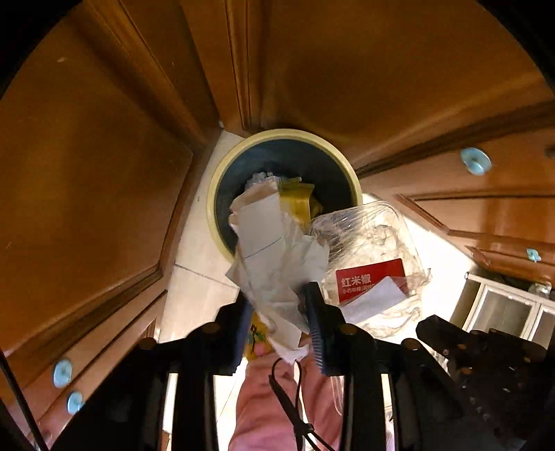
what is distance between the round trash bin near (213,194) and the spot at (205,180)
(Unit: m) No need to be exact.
0.23m.

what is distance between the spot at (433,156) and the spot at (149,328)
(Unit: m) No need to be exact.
0.61m.

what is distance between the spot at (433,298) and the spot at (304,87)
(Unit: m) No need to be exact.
0.79m.

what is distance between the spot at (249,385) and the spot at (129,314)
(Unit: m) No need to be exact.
0.30m.

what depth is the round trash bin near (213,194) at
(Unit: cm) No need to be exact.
28cm.

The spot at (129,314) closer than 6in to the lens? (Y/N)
N.

